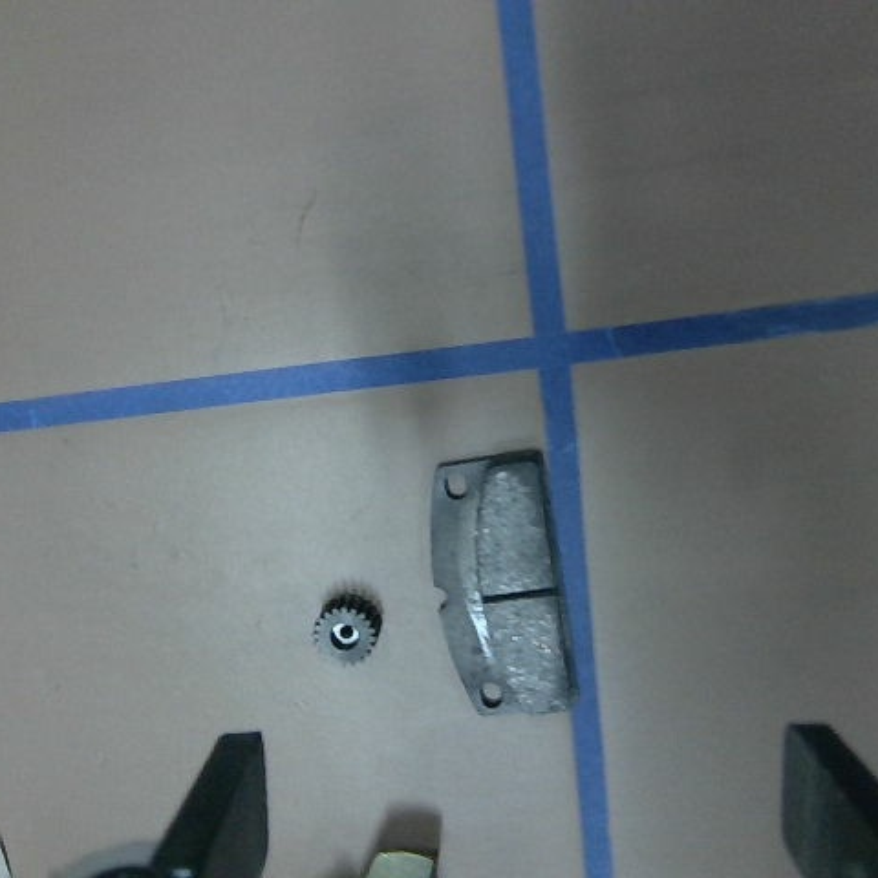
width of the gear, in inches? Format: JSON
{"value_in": 0.8}
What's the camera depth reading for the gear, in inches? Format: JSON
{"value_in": 11.3}
